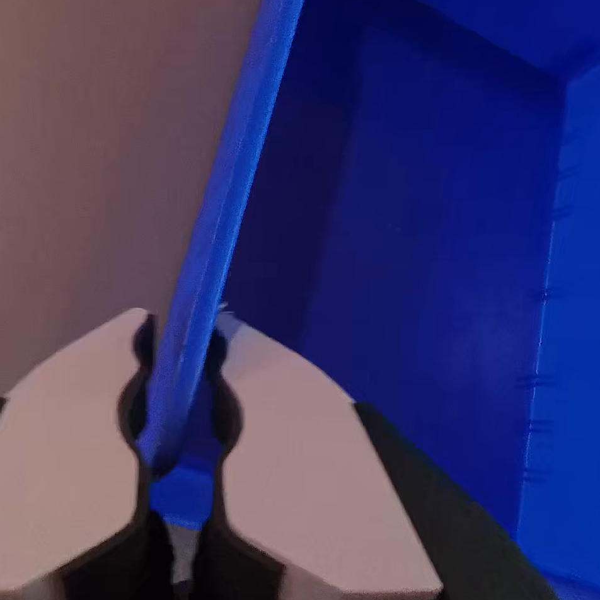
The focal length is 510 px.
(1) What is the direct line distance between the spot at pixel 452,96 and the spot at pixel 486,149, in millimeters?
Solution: 33 mm
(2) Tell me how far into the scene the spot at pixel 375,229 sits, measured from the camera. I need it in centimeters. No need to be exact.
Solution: 26 cm
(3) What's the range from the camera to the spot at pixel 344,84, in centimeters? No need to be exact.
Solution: 27 cm
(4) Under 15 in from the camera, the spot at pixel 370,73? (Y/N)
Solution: Y
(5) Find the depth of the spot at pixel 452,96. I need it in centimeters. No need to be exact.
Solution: 30 cm
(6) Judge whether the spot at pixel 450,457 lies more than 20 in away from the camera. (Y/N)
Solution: N
